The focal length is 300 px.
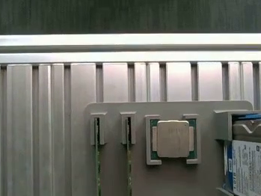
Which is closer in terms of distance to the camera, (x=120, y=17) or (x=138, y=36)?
(x=138, y=36)

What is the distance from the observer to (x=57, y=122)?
1.188ft

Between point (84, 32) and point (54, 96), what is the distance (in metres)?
0.910

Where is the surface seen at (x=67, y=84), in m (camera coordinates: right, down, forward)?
(-0.079, -0.017, 0.370)

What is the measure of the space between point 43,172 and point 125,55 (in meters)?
0.177

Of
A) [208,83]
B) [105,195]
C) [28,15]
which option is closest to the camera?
[105,195]

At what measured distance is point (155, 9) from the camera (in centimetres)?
126.5

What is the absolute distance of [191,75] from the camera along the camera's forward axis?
37.9 cm

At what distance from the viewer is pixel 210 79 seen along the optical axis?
376mm

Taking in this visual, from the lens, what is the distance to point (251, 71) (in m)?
0.380

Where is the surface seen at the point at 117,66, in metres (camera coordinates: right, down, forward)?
(-0.016, -0.039, 0.373)

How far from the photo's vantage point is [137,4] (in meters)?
1.262

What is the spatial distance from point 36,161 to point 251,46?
308 mm

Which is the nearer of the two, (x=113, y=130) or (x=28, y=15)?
(x=113, y=130)

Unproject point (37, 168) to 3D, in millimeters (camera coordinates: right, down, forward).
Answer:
(-114, 86, 356)

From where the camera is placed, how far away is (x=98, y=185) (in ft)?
1.094

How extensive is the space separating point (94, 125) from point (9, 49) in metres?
0.148

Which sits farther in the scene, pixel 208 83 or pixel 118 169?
pixel 208 83

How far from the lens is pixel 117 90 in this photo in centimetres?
36.9

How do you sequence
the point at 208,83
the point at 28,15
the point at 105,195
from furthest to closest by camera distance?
the point at 28,15 → the point at 208,83 → the point at 105,195

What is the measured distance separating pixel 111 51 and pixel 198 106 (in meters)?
0.129

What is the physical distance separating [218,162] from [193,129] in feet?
0.179

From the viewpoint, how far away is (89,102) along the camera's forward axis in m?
0.365
